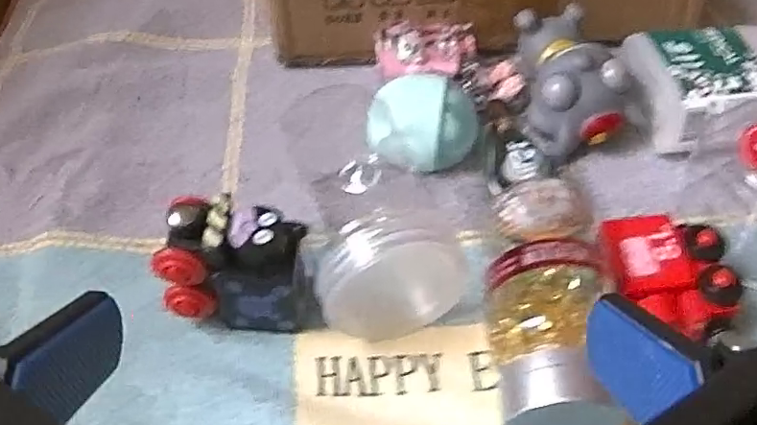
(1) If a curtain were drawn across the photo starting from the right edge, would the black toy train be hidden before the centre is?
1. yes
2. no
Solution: 2
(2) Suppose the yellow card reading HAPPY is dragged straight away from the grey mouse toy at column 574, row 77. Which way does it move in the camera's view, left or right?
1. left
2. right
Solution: 1
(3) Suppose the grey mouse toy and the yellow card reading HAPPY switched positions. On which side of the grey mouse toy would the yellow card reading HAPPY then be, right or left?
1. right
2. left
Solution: 1
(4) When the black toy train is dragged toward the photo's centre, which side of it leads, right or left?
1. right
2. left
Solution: 1
